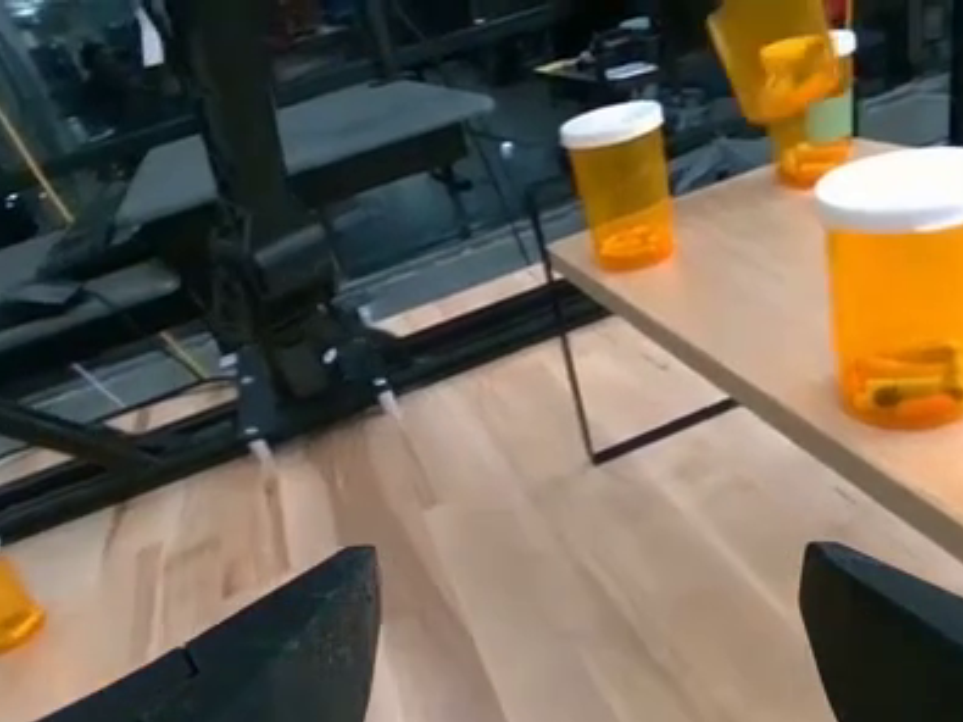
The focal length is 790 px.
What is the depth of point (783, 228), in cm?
35.9
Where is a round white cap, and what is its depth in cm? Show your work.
Pixel: (618, 123)
Opposite edges: (562, 135), (660, 115)
Size in pixels = √((660 − 562)² + (135 − 115)²) = 100 px
Physical size ≈ 4.4 cm
Distance from the camera = focal length × physical size / size in pixels = 790 × 4.4 / 100 = 34.8 cm
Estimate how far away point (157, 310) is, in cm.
91.5
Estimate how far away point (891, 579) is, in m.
0.09
